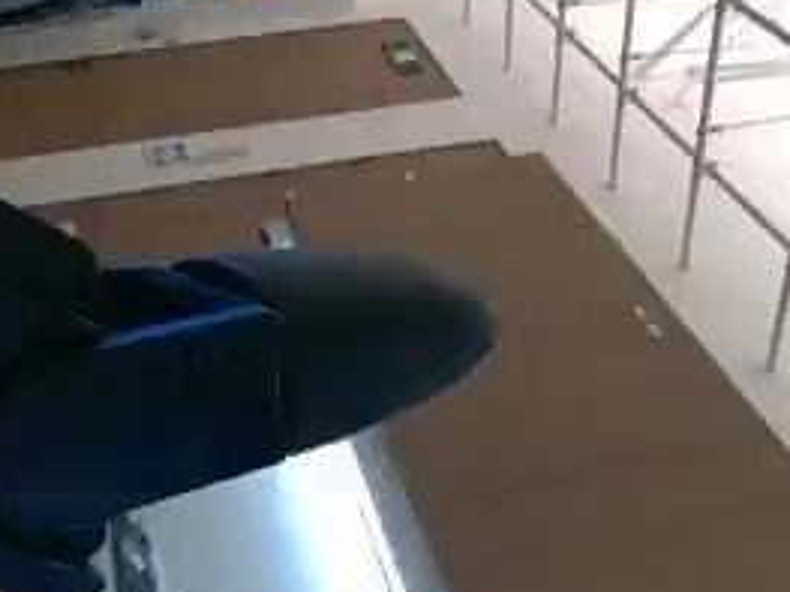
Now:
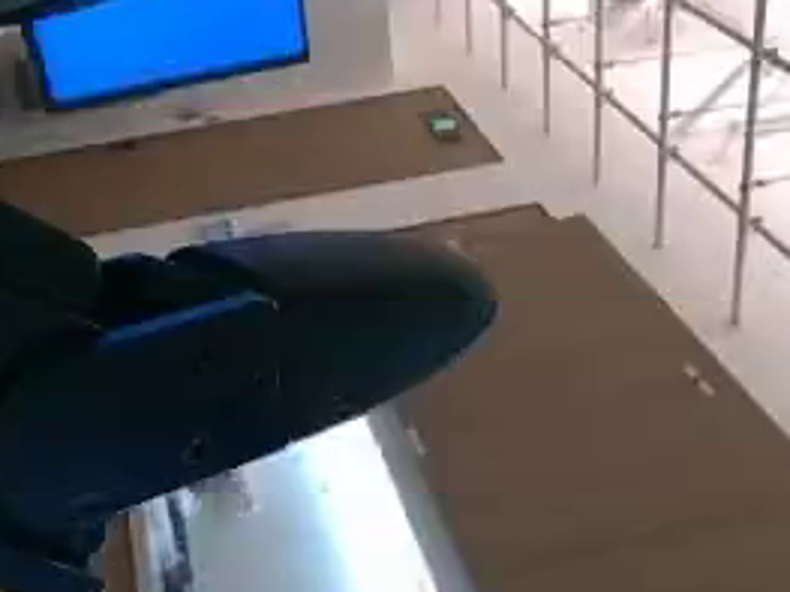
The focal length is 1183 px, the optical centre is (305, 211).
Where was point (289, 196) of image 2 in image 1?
[247, 123]
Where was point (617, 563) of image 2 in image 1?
[559, 498]
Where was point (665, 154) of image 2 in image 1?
[624, 96]
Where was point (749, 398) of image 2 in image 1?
[695, 341]
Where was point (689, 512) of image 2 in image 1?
[632, 450]
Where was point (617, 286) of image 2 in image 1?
[571, 226]
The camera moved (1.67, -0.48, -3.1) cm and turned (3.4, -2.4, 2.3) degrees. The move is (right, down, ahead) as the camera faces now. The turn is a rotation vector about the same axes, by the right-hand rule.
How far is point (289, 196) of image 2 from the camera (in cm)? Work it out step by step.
Match in image 1: (247, 123)
Lens distortion: small
Without the rotation = (247, 123) rotated by (-3.4, 2.4, -2.3) degrees = (295, 195)
Disparity in x = 295 − 289 = 6 px, too small to triangulate
Depth ≈ 444.7 cm
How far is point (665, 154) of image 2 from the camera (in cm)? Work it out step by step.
Match in image 1: (624, 96)
Lens distortion: small
Without the rotation = (624, 96) rotated by (-3.4, 2.4, -2.3) degrees = (673, 152)
Disparity in x = 673 − 665 = 8 px, too small to triangulate
Depth ≈ 425.0 cm
